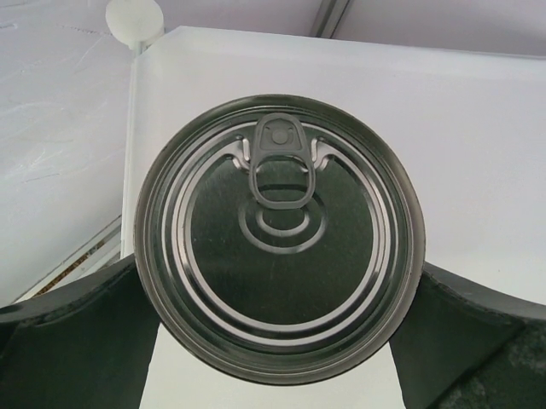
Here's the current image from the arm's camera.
For pixel (112,331) versus pixel (47,376), the deeper object is pixel (112,331).
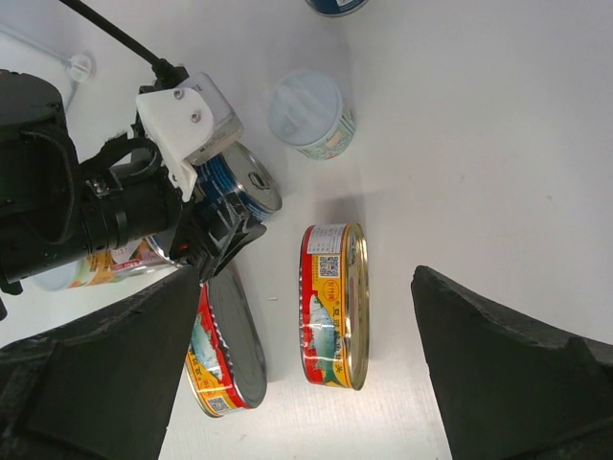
For pixel (46,151) versus pixel (114,351), the deeper object is pixel (46,151).
